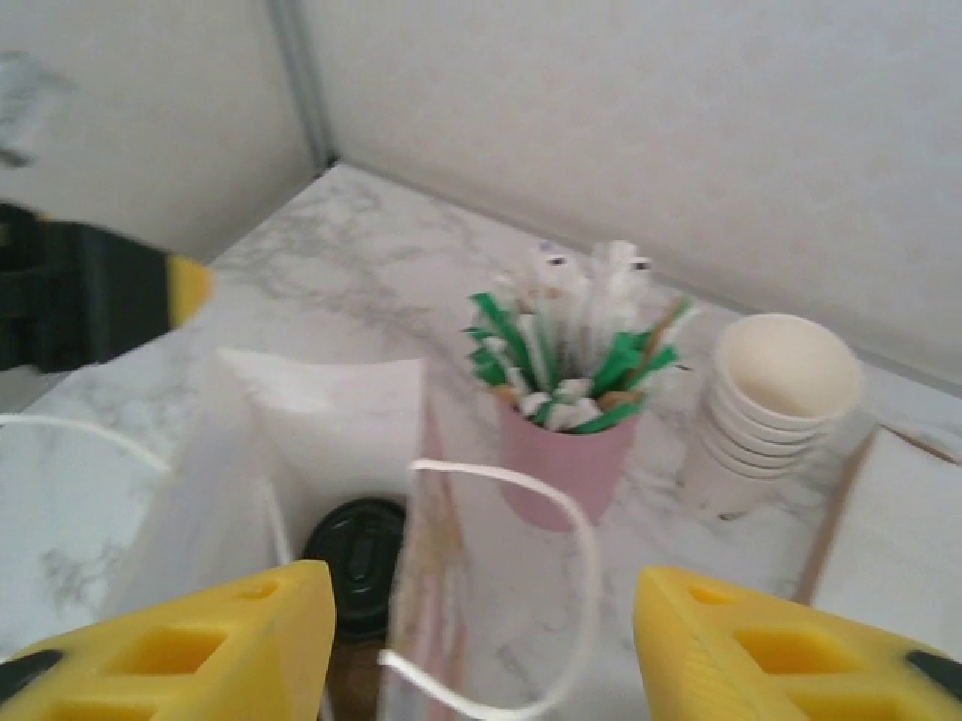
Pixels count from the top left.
Input: what's the forward distance to the lid seen at (358, 536) from the fingertips along the gripper's axis
Roughly is fine.
Output: 23 cm
Input: How far should you strafe to line up with the lid seen at (358, 536)? Roughly is fine.
Output: left: 8 cm
